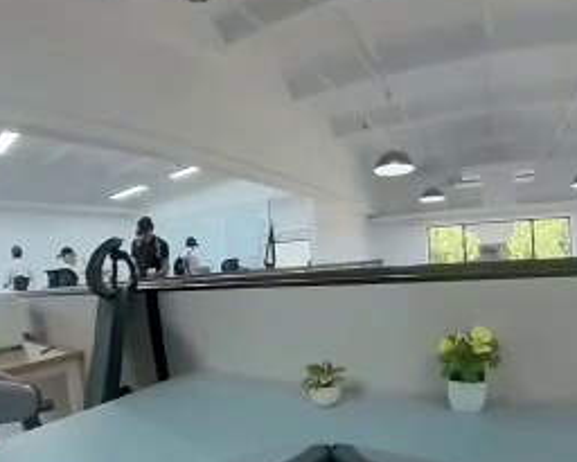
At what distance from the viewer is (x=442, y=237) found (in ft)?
17.410

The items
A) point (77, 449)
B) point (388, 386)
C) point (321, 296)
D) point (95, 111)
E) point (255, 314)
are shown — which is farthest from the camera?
point (95, 111)

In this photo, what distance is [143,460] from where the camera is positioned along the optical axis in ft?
1.461

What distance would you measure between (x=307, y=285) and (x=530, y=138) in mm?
5925

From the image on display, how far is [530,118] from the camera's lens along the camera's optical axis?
4.408 metres

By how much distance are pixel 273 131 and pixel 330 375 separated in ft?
15.132

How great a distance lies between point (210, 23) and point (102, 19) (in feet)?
4.286

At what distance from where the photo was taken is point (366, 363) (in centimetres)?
66.3

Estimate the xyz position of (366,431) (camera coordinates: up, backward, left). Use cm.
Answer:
(-32.9, -48.7, -12.3)

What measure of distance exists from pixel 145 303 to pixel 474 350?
3.073 feet

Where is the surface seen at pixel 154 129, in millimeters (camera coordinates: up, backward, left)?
(1038, -3385, 1358)

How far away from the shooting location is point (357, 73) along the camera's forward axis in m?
4.496

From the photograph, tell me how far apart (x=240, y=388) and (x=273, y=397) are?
0.112 metres

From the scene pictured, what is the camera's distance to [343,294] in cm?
70.2

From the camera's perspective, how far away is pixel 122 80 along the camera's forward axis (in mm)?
3083

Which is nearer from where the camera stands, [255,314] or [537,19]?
[255,314]

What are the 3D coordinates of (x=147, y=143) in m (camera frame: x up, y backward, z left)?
(0.885, -3.319, 1.397)

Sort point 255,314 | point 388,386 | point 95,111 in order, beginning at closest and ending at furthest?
1. point 388,386
2. point 255,314
3. point 95,111

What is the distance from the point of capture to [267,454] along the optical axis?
45.2 cm

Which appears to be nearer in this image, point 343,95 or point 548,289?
point 548,289

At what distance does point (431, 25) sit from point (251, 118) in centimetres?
251.5

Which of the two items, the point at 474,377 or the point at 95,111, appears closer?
the point at 474,377

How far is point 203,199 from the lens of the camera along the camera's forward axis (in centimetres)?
594.1
